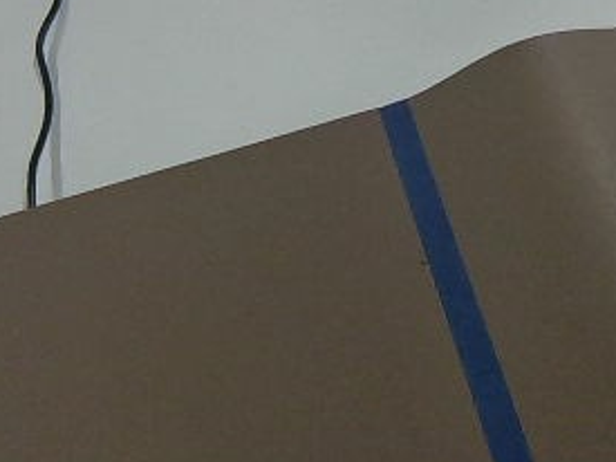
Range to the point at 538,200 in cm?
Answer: About 31.4 cm from the camera.
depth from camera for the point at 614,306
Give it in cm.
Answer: I'd say 29.0 cm.
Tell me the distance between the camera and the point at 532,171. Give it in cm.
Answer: 31.9 cm.
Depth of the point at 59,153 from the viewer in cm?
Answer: About 51.3 cm.
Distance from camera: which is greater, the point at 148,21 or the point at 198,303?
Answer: The point at 148,21 is further away.
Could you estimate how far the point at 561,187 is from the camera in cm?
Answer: About 31.4 cm.
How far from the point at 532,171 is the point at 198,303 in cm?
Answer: I'd say 11.0 cm.
